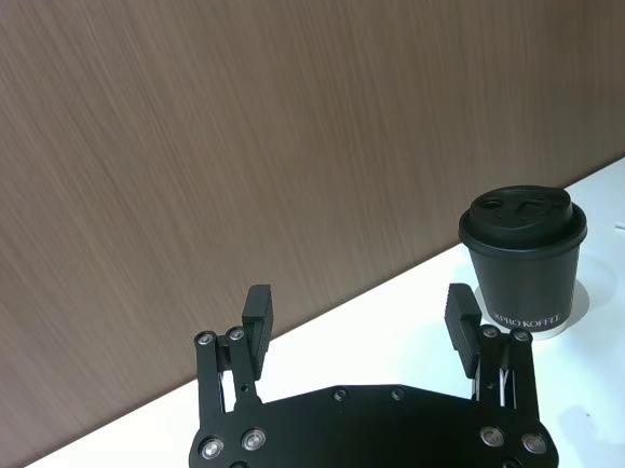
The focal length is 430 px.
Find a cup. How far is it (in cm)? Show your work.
Location: (522, 259)
Edge pixels: (472, 259), (578, 259)
Size in pixels = 578 - 472 = 106 px
Actual size ≈ 7.3 cm
Depth = focal length · actual size / size in pixels = 430 · 7.3 / 106 = 29.6 cm
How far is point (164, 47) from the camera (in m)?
0.314
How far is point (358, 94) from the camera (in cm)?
38.9
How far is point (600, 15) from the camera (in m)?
0.480
